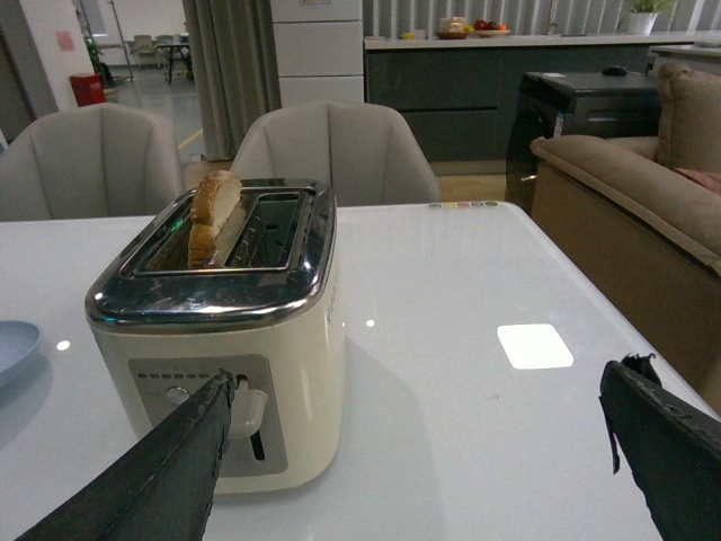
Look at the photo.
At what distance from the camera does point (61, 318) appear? 57.5 centimetres.
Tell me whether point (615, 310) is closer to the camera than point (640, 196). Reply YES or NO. YES.
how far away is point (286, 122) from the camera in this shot 103.2 centimetres.
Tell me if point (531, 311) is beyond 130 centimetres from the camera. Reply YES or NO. NO.
